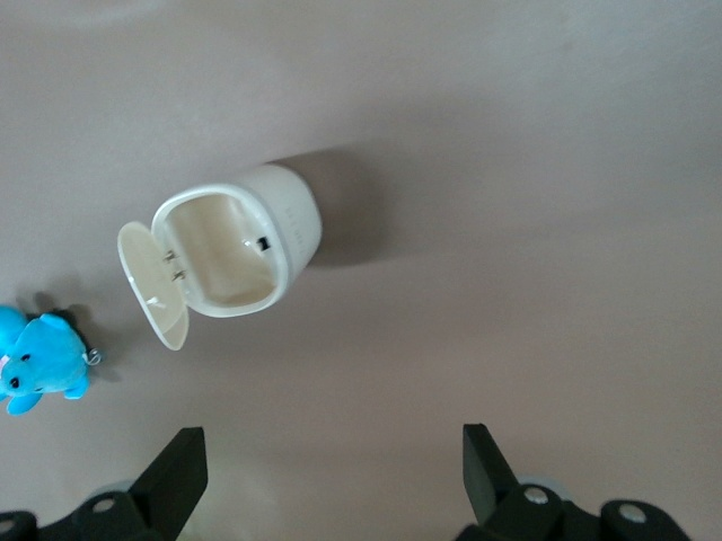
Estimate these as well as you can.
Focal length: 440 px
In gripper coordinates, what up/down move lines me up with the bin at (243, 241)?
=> 4.4 cm up
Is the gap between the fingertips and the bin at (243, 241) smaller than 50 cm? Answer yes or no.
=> Yes
